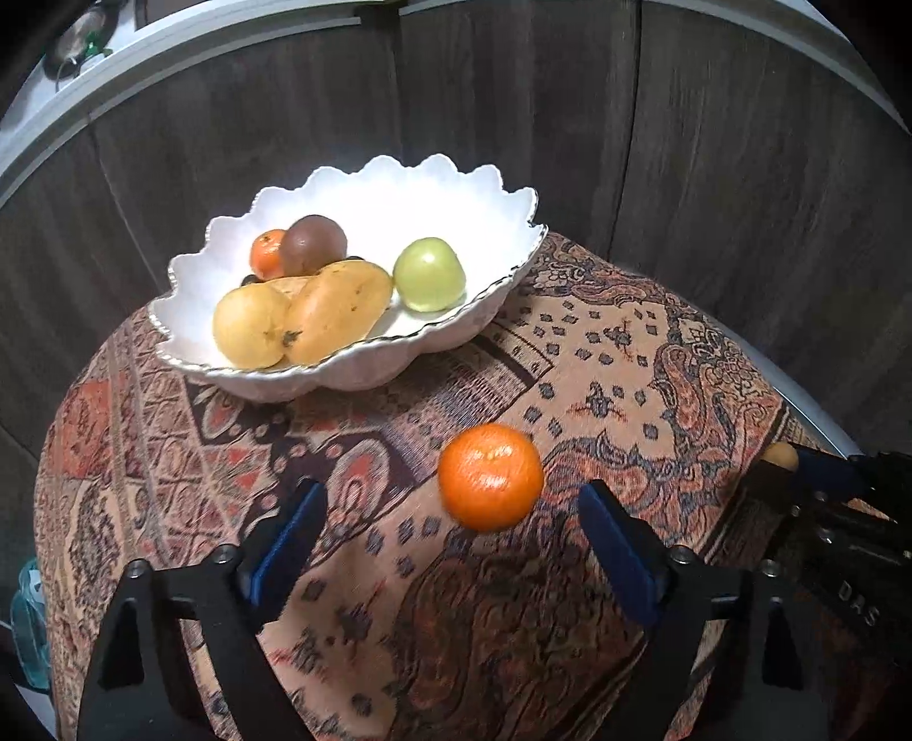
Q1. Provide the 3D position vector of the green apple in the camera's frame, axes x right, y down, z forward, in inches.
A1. -0.5, -2.6, 7.9

